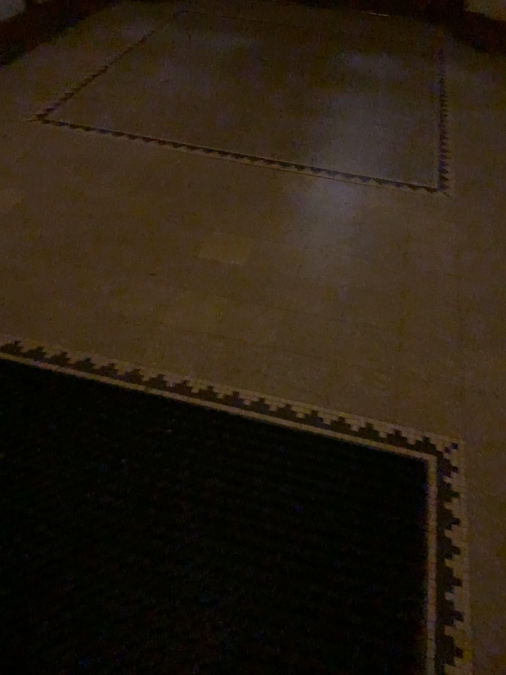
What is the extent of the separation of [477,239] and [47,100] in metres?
2.42

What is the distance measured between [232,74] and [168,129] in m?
0.94

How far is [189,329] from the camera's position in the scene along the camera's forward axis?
1875 millimetres

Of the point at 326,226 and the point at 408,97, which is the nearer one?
the point at 326,226

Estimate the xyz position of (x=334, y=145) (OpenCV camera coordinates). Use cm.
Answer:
(44, -98, 297)

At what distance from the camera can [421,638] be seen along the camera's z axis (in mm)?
1216

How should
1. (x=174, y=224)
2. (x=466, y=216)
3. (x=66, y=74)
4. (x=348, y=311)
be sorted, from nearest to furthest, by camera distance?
(x=348, y=311)
(x=174, y=224)
(x=466, y=216)
(x=66, y=74)

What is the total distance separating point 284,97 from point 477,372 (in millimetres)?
2285

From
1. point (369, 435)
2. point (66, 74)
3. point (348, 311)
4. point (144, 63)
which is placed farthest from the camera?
point (144, 63)

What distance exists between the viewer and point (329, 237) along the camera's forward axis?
2.34 metres

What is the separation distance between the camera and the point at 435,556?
1.35m

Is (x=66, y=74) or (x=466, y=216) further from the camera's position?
(x=66, y=74)

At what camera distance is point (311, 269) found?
2170mm

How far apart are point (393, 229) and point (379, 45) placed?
2.59m

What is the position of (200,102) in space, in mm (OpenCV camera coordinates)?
(-301, -1323, 3262)

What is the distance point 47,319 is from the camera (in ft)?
6.10

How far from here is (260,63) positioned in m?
3.82

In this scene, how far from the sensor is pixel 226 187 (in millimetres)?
2576

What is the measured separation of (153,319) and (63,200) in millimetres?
867

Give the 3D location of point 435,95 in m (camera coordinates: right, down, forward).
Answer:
(1.18, -1.52, 3.62)

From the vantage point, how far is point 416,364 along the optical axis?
1821 mm

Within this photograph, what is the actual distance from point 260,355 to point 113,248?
0.79 metres

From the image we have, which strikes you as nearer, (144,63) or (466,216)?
(466,216)
